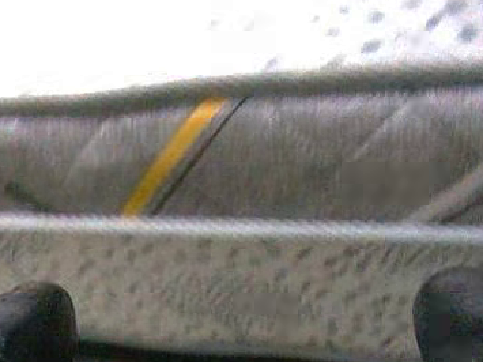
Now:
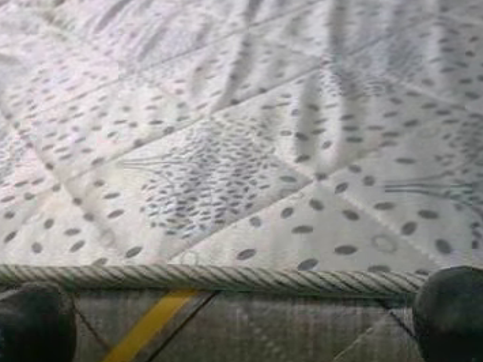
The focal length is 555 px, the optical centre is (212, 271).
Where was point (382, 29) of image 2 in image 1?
out of view
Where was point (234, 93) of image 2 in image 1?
out of view
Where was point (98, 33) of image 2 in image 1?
out of view
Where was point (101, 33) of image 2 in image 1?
out of view
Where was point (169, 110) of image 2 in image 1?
out of view
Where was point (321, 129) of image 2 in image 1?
out of view
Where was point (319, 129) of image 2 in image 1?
out of view
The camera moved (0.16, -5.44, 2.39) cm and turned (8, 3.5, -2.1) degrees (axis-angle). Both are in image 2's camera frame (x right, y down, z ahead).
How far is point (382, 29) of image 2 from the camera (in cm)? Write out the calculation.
Same point in image 1: out of view, so can't triangulate
Depth ~ 40.3 cm
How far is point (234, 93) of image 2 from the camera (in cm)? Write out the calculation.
Same point in image 1: out of view, so can't triangulate
Depth ~ 36.6 cm
